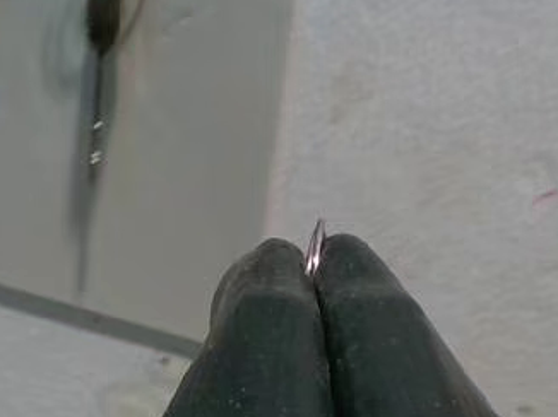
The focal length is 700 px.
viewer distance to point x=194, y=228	25.3 cm
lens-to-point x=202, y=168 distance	24.7 cm
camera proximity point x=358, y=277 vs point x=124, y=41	point x=358, y=277
